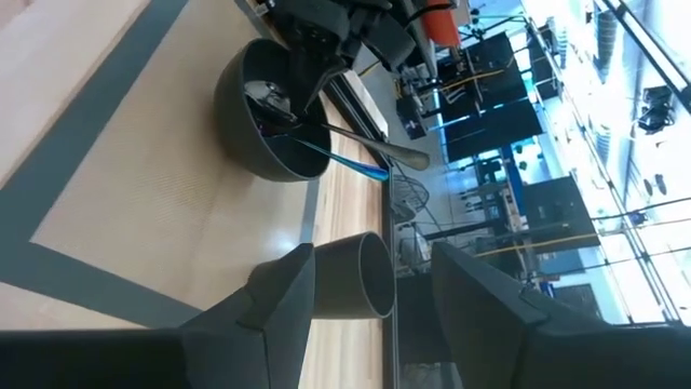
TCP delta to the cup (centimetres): 0.8 left; 10.7 down; 14.4 forward
